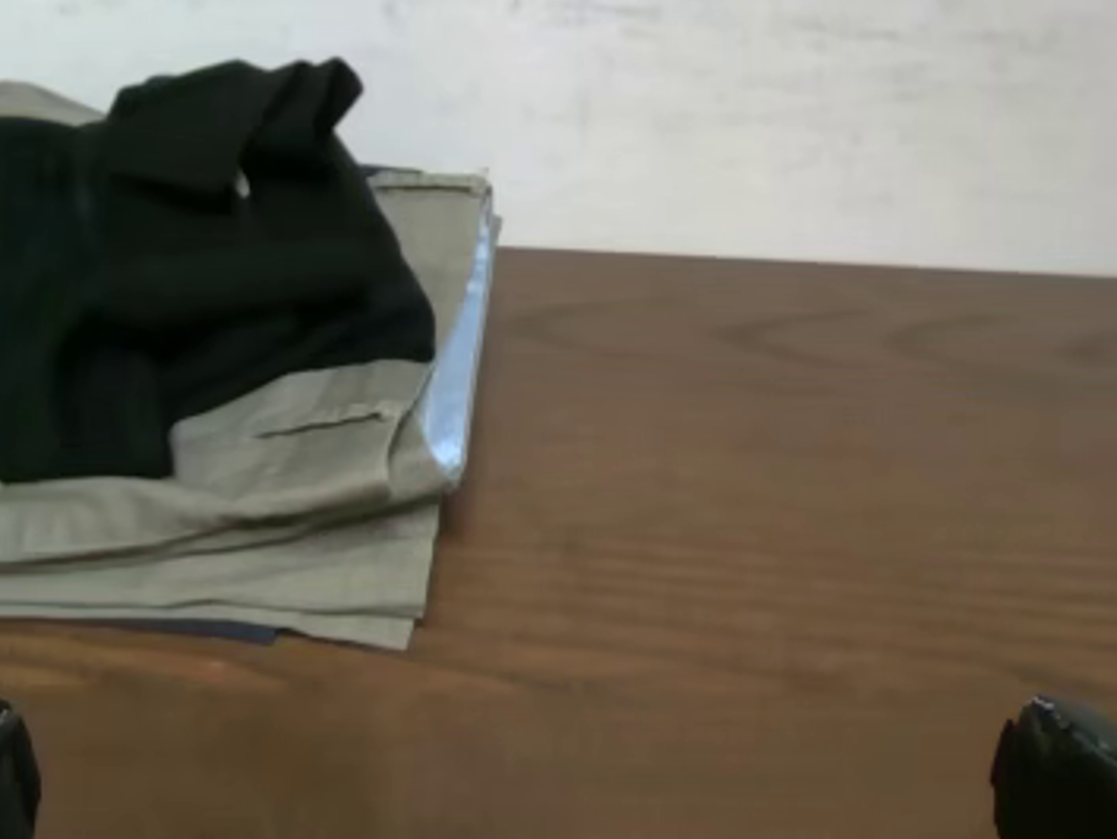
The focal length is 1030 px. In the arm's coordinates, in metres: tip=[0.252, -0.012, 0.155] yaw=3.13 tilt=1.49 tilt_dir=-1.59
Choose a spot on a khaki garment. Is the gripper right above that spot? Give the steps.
Khaki garment: pixel (279, 537)
Going straight down, the gripper lands: below the image
Gap right in the image ≈ -0.064 m
Gap up in the image ≈ 0.191 m
Image right, in the arm's axes = (cos(yaw), sin(yaw)) = (cos(3.13), sin(3.13)) = (-1.000, 0.012)
Image up, in the arm's axes = (-sin(yaw), cos(yaw)) = (-0.012, -1.000)
Move = gap right * image right + gap up * image up = -0.064 * (-1.000, 0.012) + 0.191 * (-0.012, -1.000) = (0.062, -0.192) m
Target = tip + move = (0.252, -0.012) + (0.062, -0.192) = (0.314, -0.204) m
Distance to move = sqrt(0.062^2 + (-0.192)^2) = 0.202 m
Lined up (within 0.02 m)? 0.202 >= 0.02, so no
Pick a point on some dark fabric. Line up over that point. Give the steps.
Dark fabric: pixel (61, 282)
Going straight down, the gripper lands: below the image
Gap right in the image ≈ -0.145 m
Gap up in the image ≈ 0.243 m
Image right, in the arm's axes = (cos(yaw), sin(yaw)) = (cos(3.13), sin(3.13)) = (-1.000, 0.012)
Image up, in the arm's axes = (-sin(yaw), cos(yaw)) = (-0.012, -1.000)
Move = gap right * image right + gap up * image up = -0.145 * (-1.000, 0.012) + 0.243 * (-0.012, -1.000) = (0.142, -0.245) m
Target = tip + move = (0.252, -0.012) + (0.142, -0.245) = (0.394, -0.257) m
Distance to move = sqrt(0.142^2 + (-0.245)^2) = 0.283 m
Lined up before moving (within 0.02 m)? 0.283 >= 0.02, so no
